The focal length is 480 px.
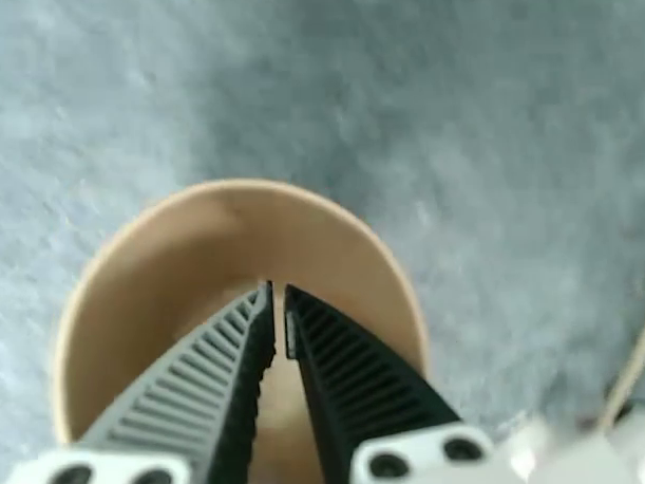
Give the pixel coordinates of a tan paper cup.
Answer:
(231, 229)

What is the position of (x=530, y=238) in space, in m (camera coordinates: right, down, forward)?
(0.080, -0.001, 0.183)

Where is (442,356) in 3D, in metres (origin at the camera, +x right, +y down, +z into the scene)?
(0.053, 0.051, 0.211)

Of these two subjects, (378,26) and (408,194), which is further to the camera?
(408,194)

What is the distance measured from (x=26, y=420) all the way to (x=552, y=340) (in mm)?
229

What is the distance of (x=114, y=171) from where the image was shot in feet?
0.503

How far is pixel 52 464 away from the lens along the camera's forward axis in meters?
0.073

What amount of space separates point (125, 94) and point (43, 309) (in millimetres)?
87

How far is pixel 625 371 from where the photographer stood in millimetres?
229

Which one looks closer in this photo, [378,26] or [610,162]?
[378,26]

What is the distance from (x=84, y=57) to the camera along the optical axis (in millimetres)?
137

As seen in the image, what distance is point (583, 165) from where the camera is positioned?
0.170 metres

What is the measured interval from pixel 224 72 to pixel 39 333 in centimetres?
12.1

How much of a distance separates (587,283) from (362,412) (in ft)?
0.487

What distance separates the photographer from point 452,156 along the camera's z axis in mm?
164

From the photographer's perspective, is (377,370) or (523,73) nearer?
(377,370)

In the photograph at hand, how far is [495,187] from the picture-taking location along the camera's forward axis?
0.171 metres

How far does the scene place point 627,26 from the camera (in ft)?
0.485
